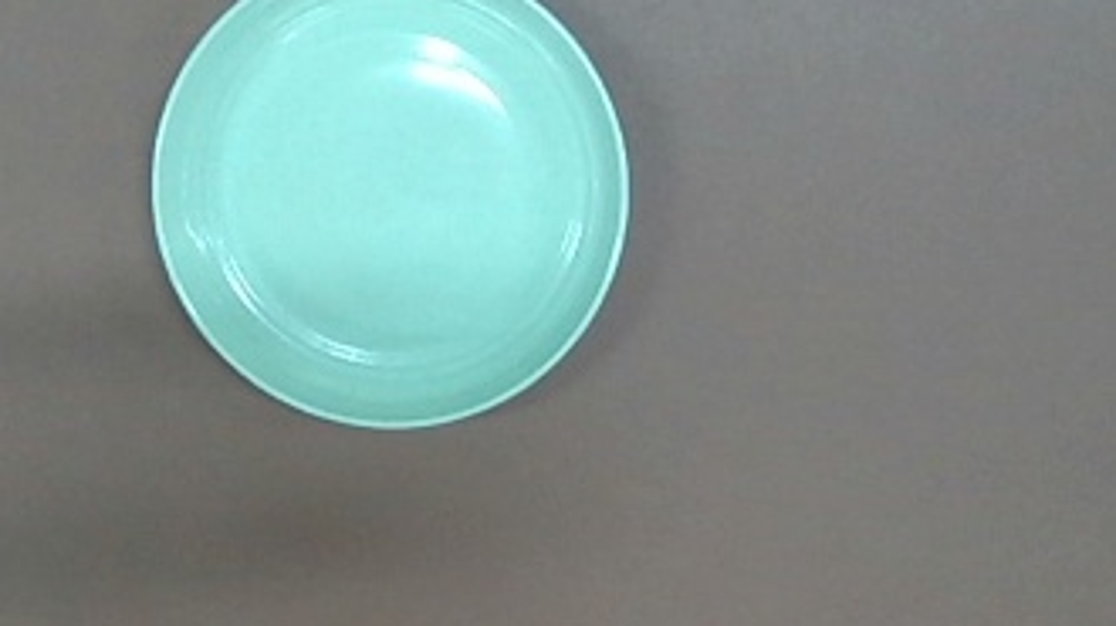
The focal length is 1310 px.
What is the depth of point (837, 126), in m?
0.56
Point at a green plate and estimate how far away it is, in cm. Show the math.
Position in the image: (393, 174)
Opposite edges: (153, 187), (627, 187)
Size in the image = 627 - 153 = 474 px
Physical size ~ 19.7 cm
Distance = focal length * physical size / size in the image = 1310 * 19.7 / 474 = 54.4 cm
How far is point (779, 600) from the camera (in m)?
0.60
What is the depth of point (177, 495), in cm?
59.8
